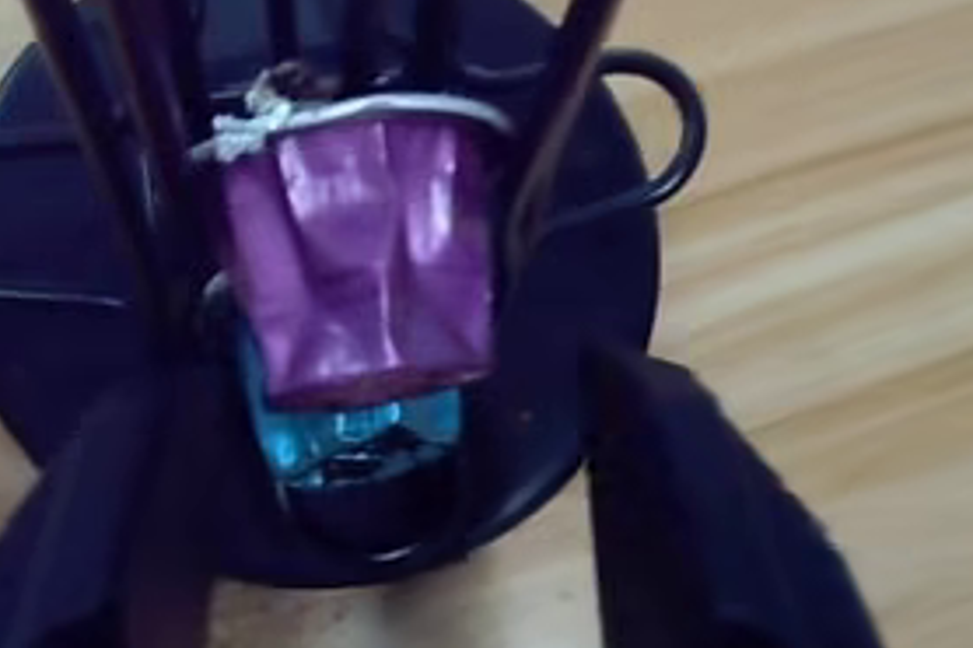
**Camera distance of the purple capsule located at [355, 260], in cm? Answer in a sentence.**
The distance from the camera to the purple capsule located at [355, 260] is 9.7 centimeters.

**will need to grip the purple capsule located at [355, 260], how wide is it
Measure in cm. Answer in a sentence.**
The estimated width of the purple capsule located at [355, 260] is 2.6 centimeters.

